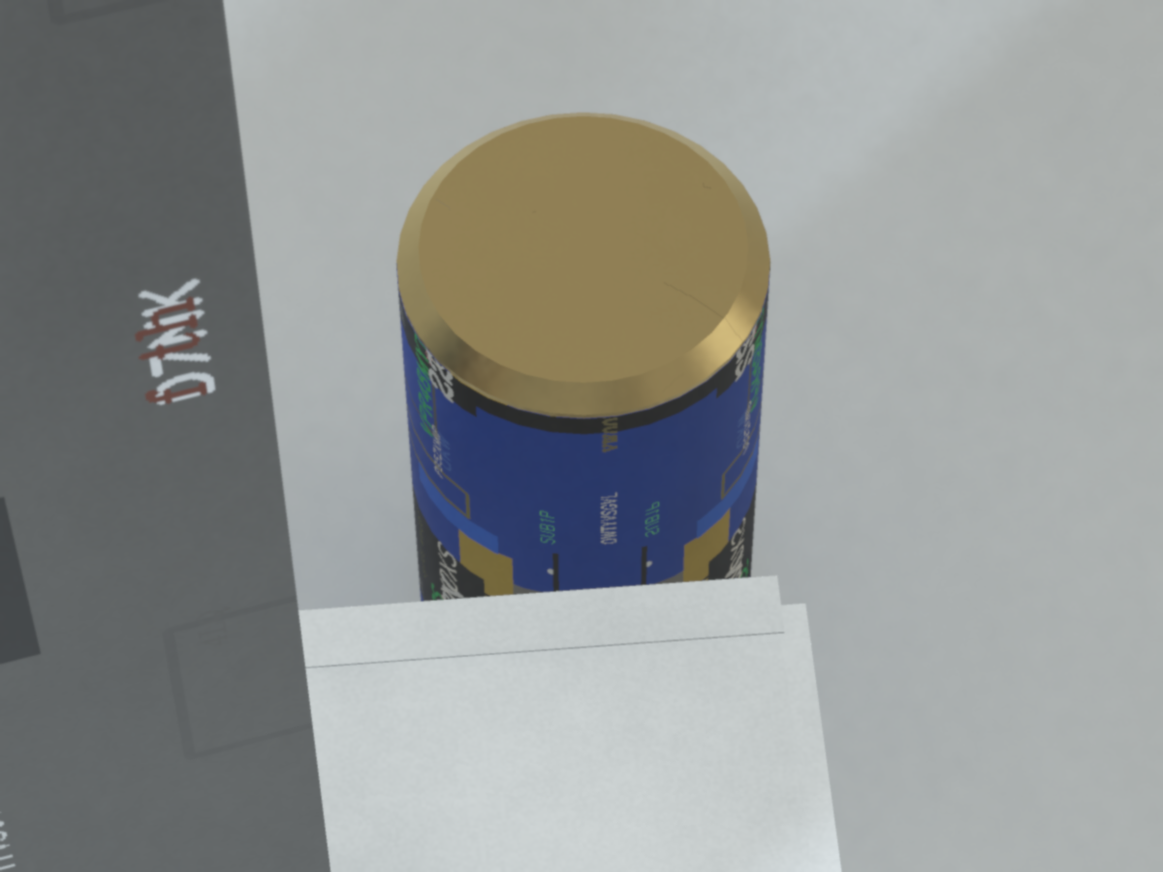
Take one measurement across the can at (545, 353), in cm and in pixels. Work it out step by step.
Physical span ≈ 6.5 cm
Endpoints: (403, 364), (764, 337)
Span in pixels = sqrt((764 - 403)^2 + (364 - 337)^2) = 362 px
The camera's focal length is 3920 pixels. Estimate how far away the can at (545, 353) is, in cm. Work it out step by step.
Distance from the camera = focal length * physical span / span in pixels = 3920 * 6.5 / 362 = 70.4 cm
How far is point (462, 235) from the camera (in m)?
0.69
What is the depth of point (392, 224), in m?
0.84
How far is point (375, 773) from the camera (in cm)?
53.4
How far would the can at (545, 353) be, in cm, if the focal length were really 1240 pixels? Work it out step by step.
Distance from the camera = focal length * physical span / span in pixels = 1240 * 6.5 / 362 = 22.3 cm
